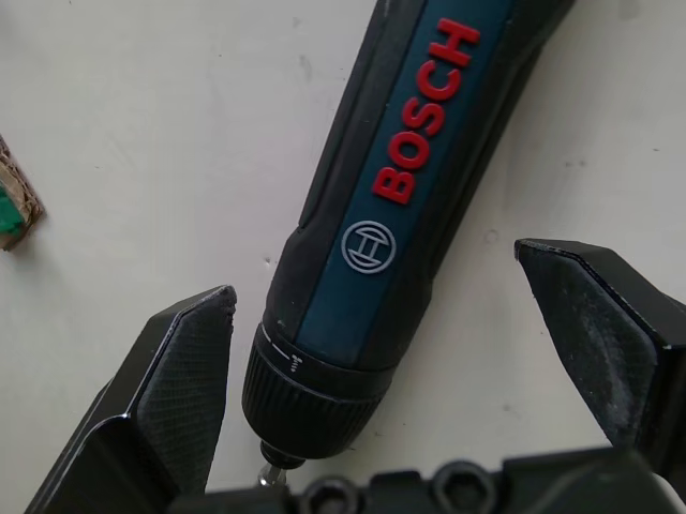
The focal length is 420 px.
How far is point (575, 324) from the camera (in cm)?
8.1
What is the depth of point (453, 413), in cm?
12.9
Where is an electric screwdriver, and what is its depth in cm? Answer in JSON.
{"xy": [442, 70], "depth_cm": 8.3}
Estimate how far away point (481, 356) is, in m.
0.12
